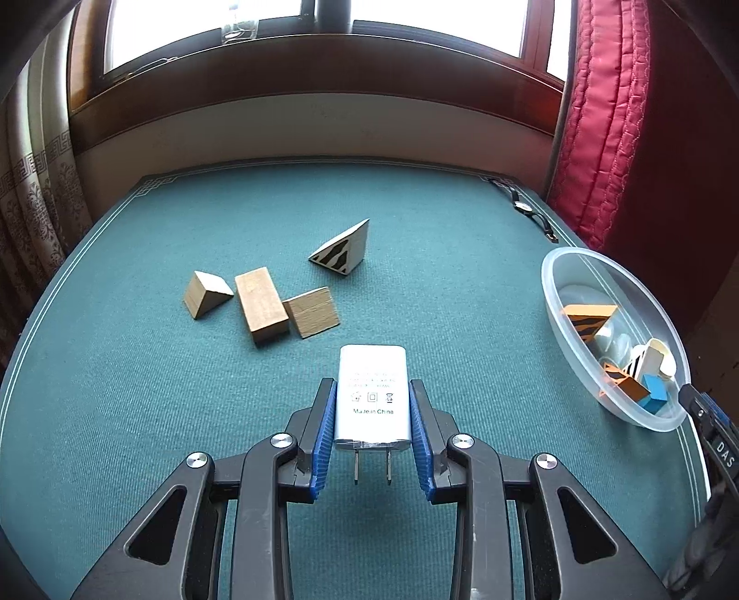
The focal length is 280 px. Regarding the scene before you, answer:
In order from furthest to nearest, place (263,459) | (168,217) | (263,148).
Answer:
(263,148)
(168,217)
(263,459)

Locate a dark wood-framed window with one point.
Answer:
(323, 69)

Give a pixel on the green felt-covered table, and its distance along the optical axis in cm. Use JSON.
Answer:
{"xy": [138, 393], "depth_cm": 14.2}

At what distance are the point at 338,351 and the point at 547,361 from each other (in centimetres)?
16.4

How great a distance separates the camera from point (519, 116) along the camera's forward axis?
1.323 ft

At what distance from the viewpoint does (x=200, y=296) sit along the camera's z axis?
7.41 inches

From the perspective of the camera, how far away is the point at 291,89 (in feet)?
1.149

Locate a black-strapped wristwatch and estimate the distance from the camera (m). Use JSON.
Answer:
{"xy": [524, 207], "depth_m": 0.375}

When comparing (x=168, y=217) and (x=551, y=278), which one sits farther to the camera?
(x=168, y=217)

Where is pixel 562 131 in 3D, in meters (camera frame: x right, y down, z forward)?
(0.349, -0.326, 0.344)

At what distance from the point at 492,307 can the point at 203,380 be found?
0.754ft

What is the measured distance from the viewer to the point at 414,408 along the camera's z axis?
0.098m

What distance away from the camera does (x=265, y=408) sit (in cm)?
15.4

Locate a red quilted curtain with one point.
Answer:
(600, 129)

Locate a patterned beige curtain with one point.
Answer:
(27,194)

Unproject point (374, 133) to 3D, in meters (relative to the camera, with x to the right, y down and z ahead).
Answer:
(0.009, -0.315, 0.429)

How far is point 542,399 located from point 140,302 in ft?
1.110

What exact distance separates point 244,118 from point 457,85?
378mm

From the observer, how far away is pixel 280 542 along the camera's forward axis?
0.141 feet

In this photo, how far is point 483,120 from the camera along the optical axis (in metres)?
0.415

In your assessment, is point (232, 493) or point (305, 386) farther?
point (305, 386)

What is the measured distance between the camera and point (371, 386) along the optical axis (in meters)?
0.108
